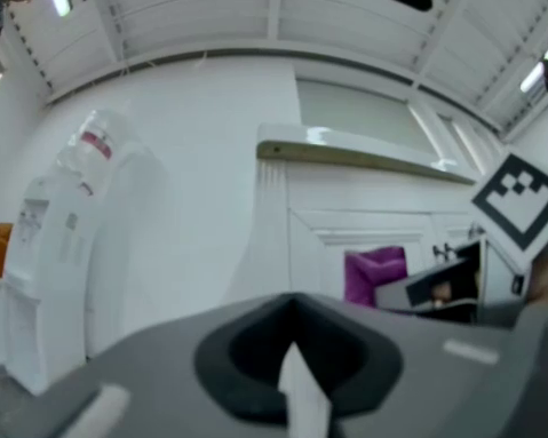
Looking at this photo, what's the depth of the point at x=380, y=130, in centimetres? The depth is 128.8 centimetres.
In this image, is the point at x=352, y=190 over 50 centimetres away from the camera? no
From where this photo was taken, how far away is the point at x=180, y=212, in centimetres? 78.0 centimetres or so.
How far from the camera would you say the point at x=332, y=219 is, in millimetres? That's 246 millimetres.
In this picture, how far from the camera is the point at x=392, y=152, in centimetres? The camera is 26.8 centimetres from the point at x=392, y=152.
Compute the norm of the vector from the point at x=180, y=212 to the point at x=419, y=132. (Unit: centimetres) Best guess: 231.3 centimetres.
